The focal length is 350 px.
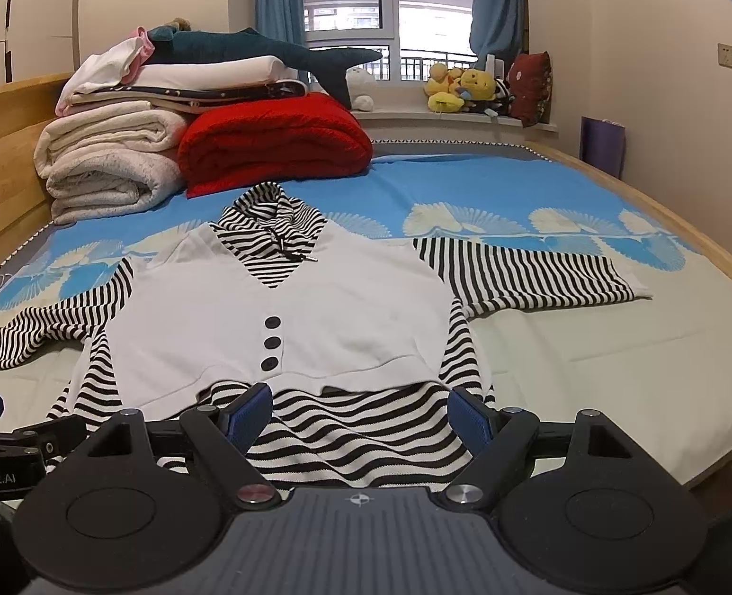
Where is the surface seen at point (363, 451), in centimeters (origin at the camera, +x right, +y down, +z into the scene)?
(-0.2, 12.0, 25.9)

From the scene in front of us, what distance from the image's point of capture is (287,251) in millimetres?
586

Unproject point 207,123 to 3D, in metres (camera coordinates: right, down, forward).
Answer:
(-0.442, -0.492, 0.840)

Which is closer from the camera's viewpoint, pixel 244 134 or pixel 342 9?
pixel 244 134

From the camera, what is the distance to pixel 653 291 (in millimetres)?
473

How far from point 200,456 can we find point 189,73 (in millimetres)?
1182

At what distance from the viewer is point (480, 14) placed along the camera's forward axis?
4.950 feet

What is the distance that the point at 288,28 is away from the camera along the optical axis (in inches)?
61.02

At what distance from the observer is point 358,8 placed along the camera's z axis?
1.700 meters

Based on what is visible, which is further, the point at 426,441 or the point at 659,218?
the point at 659,218

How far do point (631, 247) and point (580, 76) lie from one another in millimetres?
1125

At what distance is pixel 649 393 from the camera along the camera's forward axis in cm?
29.7

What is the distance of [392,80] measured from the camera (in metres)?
1.984

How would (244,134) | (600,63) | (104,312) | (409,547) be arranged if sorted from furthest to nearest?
(600,63) → (244,134) → (104,312) → (409,547)

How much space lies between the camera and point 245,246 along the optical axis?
0.587m

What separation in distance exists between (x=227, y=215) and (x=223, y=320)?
33.4 cm

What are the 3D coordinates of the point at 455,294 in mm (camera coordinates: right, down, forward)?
(122, -4, 471)

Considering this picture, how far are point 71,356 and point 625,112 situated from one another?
1884mm

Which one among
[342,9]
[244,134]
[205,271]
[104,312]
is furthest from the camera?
[342,9]

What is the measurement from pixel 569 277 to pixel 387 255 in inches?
11.72

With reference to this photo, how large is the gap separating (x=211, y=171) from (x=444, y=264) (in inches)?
29.97

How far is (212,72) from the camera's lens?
84.9cm
